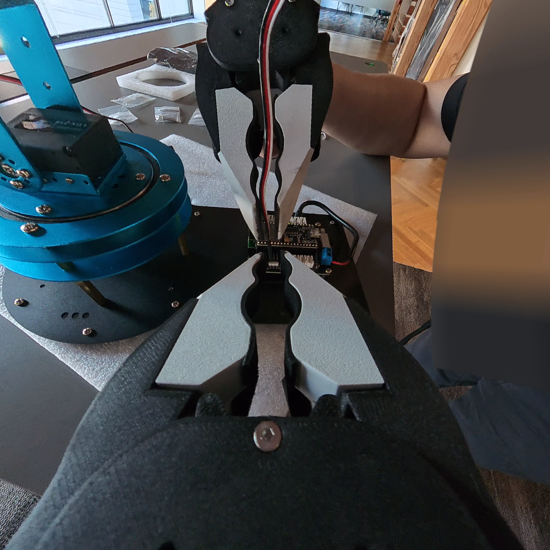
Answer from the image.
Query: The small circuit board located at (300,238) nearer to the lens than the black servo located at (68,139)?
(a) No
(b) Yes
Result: (a) No
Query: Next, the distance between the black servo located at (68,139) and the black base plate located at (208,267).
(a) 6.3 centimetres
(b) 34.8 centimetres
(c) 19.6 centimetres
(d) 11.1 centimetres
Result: (d) 11.1 centimetres
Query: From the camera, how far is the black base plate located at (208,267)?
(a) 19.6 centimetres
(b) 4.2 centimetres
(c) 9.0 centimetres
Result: (a) 19.6 centimetres
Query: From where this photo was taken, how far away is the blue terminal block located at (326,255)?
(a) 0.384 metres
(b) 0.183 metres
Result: (b) 0.183 metres
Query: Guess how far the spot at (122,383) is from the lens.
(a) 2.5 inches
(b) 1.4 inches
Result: (a) 2.5 inches
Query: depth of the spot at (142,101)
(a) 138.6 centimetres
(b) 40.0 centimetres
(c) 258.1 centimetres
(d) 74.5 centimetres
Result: (b) 40.0 centimetres
